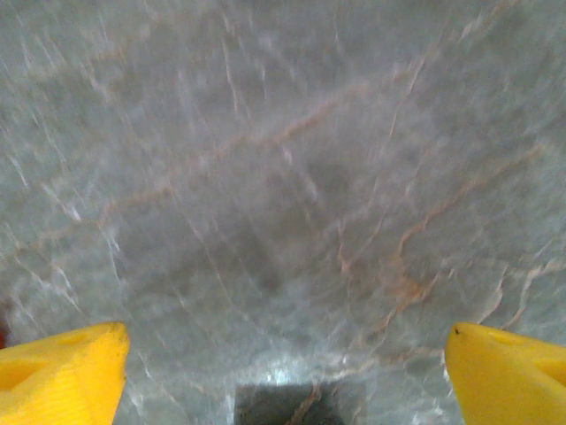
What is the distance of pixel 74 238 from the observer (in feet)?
0.426

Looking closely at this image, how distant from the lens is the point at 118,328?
8.9 cm

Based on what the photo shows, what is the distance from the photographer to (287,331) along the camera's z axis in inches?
4.98

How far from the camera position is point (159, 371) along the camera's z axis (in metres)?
0.130

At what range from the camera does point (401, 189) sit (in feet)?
0.400

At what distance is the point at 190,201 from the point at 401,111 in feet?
0.269

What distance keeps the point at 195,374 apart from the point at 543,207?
13.9 centimetres

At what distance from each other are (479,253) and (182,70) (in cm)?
12.5

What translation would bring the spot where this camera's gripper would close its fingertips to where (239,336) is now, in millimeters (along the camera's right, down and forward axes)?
(-18, 12, 34)

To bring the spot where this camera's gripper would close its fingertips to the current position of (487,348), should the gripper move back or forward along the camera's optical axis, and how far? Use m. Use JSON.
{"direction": "back", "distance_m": 0.017}

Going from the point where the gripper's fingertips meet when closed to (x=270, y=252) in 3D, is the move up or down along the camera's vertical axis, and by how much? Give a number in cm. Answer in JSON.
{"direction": "up", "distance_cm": 2.0}

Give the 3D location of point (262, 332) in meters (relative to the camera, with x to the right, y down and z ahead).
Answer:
(-0.009, 0.045, 0.127)

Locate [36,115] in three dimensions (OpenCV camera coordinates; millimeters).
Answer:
(-94, -35, 129)

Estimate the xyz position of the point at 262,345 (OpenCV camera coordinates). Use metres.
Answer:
(-0.009, 0.050, 0.127)

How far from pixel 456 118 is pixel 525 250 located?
52 millimetres

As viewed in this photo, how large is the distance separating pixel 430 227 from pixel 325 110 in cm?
5.5

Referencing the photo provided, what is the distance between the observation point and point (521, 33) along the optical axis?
118 millimetres

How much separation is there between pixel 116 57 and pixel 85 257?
0.246 feet

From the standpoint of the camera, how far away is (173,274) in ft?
0.420

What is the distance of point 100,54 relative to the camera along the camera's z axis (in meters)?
0.126

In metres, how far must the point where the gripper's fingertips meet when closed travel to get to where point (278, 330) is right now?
0.035

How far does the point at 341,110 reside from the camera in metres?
0.122
